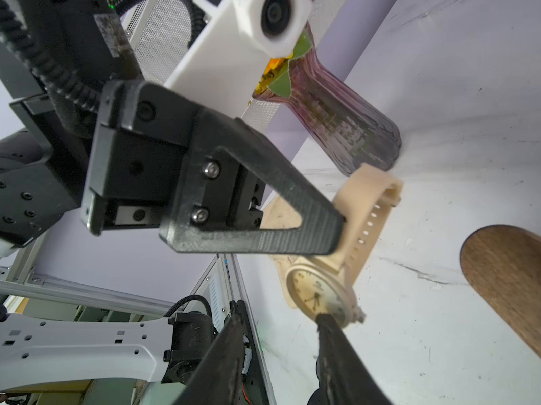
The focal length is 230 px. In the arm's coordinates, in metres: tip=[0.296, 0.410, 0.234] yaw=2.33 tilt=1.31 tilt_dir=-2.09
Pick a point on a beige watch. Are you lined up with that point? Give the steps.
Beige watch: pixel (315, 297)
Going straight down, the gripper lands at: (457, 374)
Error right in the image ≈ 0.017 m, ignoring height (the point only appears left of the landing spot because of the viewpoint)
Error up in the image ≈ 0.009 m
Image right, in the arm's axes = (cos(yaw), sin(yaw)) = (cos(2.33), sin(2.33)) = (-0.688, 0.725)
Image up, in the arm's axes = (-sin(yaw), cos(yaw)) = (-0.725, -0.688)
Move = error right × image right + error up × image up = 0.017 × (-0.688, 0.725) + 0.009 × (-0.725, -0.688) = (-0.018, 0.006) m
Goal = tip + move = (0.296, 0.410) + (-0.018, 0.006) = (0.278, 0.416) m
Distance to move = √((-0.018)² + 0.006²) = 0.019 m
Lined up (within 0.02 m)? 0.019 < 0.02, so yes
